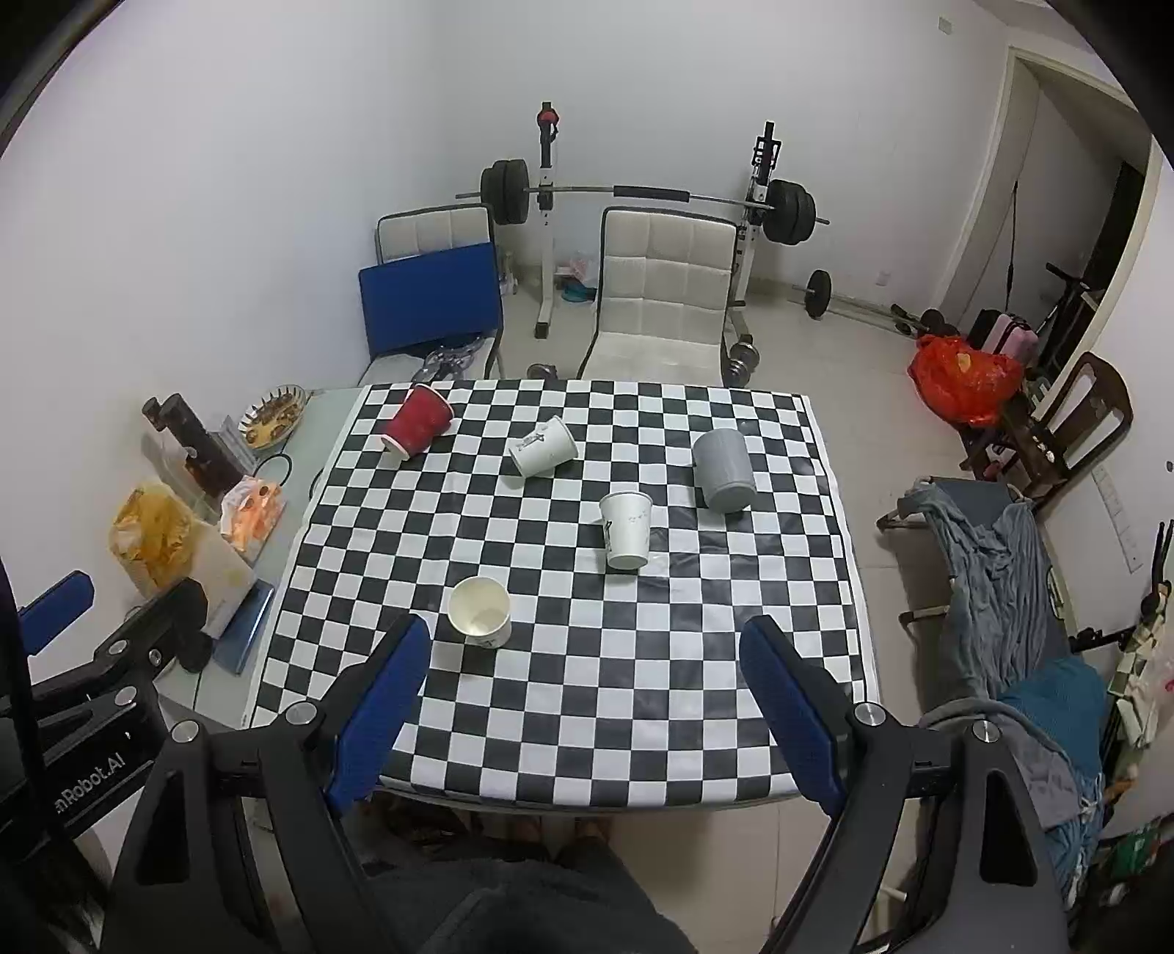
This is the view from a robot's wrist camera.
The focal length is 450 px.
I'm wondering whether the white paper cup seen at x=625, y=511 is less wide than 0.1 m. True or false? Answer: true
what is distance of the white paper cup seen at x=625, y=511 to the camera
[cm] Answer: 58.9 cm
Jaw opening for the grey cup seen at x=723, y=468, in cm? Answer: 8.4 cm
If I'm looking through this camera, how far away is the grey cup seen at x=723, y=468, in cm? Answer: 62.2 cm
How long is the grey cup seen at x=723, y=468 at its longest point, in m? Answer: 0.124 m
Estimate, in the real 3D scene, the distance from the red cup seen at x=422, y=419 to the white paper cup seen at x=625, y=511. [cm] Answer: 36.3 cm
